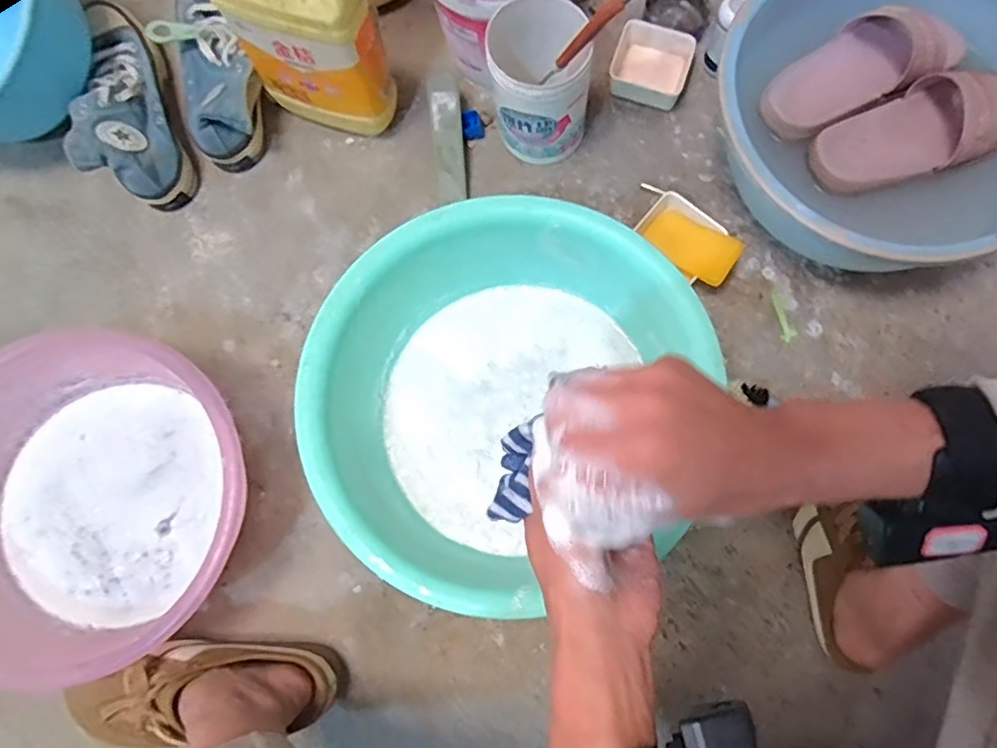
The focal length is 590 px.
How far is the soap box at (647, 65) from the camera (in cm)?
72.3
